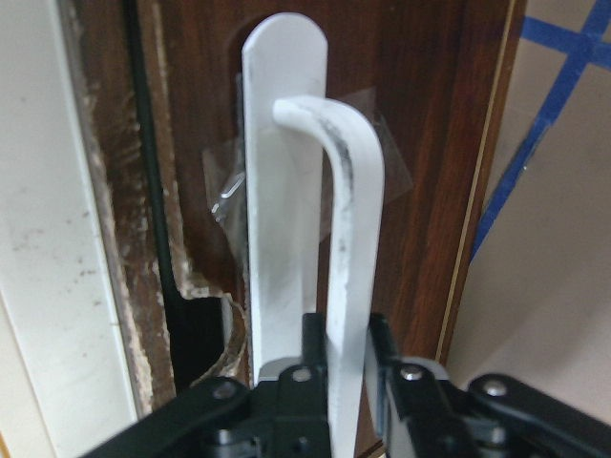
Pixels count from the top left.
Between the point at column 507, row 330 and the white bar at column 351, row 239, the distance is 0.199 m.
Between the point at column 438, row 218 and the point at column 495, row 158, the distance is 0.050 m.
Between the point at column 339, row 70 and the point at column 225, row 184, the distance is 0.056 m.
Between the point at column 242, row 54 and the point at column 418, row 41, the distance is 0.086 m.
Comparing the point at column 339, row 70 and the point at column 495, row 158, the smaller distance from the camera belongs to the point at column 339, row 70.
